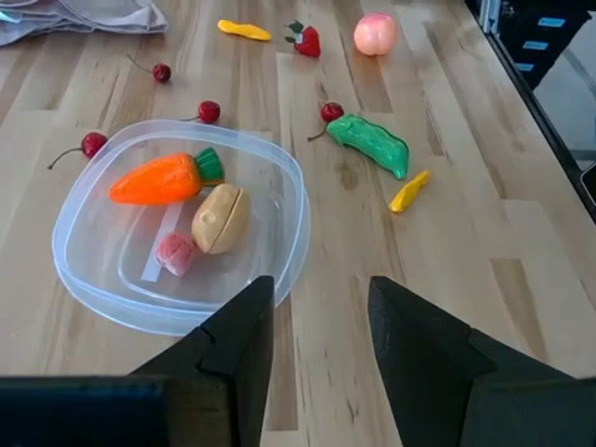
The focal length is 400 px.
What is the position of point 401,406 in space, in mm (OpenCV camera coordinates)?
(22, 38, 84)

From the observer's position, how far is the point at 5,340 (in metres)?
0.255

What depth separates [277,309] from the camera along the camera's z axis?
29.5 centimetres

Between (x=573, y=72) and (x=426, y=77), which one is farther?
(x=573, y=72)

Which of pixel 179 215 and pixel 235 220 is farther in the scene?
pixel 179 215

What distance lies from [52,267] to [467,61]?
0.535 m

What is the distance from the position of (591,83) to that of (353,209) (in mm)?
2732

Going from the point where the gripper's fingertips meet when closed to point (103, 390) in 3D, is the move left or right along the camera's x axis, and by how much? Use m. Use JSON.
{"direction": "left", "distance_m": 0.025}

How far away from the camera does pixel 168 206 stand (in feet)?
1.072

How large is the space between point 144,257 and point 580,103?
2.646 m

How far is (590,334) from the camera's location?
322mm

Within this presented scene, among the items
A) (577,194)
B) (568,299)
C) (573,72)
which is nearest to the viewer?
(568,299)

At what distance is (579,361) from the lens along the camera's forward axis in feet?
1.008

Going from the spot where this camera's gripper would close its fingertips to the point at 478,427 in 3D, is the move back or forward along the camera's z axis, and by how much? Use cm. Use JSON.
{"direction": "back", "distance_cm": 5.2}

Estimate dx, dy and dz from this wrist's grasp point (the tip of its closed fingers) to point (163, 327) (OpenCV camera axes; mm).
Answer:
(-100, 50, 161)

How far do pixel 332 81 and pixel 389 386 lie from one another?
426 millimetres

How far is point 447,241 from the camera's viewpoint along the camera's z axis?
0.354 m

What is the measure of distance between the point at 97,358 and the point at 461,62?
0.534 metres

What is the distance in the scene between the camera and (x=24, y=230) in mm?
301

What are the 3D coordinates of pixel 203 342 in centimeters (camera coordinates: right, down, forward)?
(-1.6, 2.0, 6.8)

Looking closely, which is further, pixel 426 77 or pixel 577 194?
pixel 426 77

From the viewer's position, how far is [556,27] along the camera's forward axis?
0.701 m

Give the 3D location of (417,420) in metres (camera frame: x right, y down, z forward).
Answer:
(0.023, 0.038, 0.076)

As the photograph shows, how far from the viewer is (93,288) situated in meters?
0.278

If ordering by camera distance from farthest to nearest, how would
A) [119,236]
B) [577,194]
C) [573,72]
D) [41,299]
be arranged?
[573,72]
[577,194]
[119,236]
[41,299]

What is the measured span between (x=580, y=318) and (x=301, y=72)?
0.367 meters

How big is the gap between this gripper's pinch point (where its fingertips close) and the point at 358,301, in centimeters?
20.7
